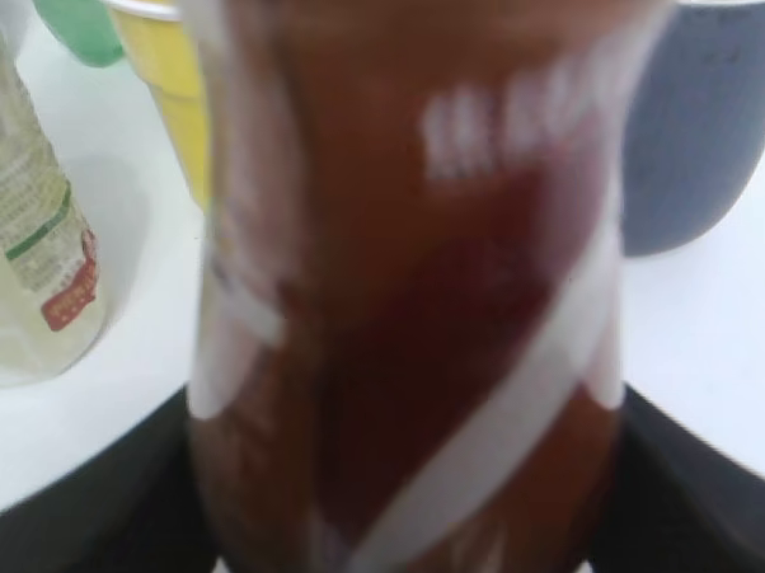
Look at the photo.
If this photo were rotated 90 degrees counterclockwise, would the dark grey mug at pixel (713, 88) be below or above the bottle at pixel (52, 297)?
Above.
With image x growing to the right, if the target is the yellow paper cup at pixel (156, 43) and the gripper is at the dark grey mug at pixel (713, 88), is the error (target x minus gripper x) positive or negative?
Negative.
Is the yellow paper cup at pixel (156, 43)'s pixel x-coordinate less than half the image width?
Yes.
